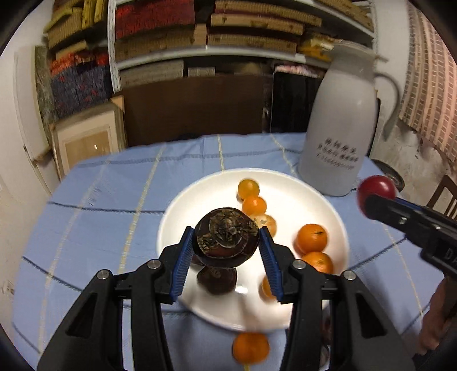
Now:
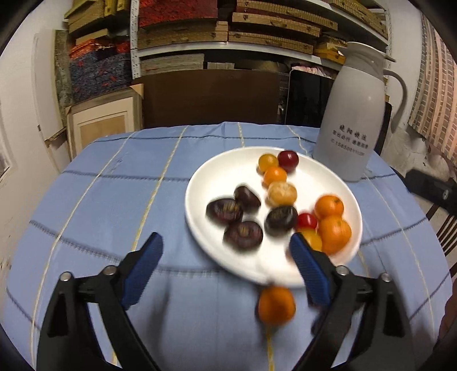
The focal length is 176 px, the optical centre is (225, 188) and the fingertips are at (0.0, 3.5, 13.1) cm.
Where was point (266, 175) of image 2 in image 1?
[245, 205]
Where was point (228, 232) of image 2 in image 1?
[202, 274]
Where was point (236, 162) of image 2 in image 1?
[213, 191]
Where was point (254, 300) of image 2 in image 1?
[230, 343]
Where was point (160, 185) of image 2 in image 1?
[138, 219]
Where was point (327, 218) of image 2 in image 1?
[309, 253]
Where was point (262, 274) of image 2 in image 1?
[238, 320]
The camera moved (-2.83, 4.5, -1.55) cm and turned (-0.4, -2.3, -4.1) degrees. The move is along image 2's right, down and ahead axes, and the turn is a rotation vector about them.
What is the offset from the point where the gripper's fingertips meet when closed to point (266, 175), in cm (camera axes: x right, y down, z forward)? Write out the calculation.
Match in image 1: (245, 205)
Lens distortion: small
Without the rotation = (245, 205) rotated by (0.4, 2.3, 4.1) degrees = (251, 205)
Shift in y = 205 − 175 = 30 px
Pixels from centre = 205 − 188 = 17 px
Depth = (focal length × move down − pixels from centre × move ahead) ÷ shift = (176 × 4.5 − 17 × (-1.55)) ÷ 30 = (792 − (-26.35)) ÷ 30 = 818.35 ÷ 30 = 27.3 cm
Right of the camera ≈ 6.5 cm
Down from the camera ≈ -1.9 cm
Offset = (right, down, depth) − fingertips = (6.5, -1.9, 27.3) − (0.0, 3.5, 13.1) = (6.5, -5.4, 14.2) cm
If I closed now, would that point be between the fingertips? no
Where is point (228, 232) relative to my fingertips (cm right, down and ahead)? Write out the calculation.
Match in image 1: (202, 274)
Lens distortion: too large to triangulate
Depth by eye ≈ 19.0 cm
Right of the camera ≈ 0.3 cm
Down from the camera ≈ 4.9 cm
Offset = (right, down, depth) − fingertips = (0.3, 4.9, 19.0) − (0.0, 3.5, 13.1) = (0.3, 1.4, 5.9) cm
If I closed now, would that point be between the fingertips? no
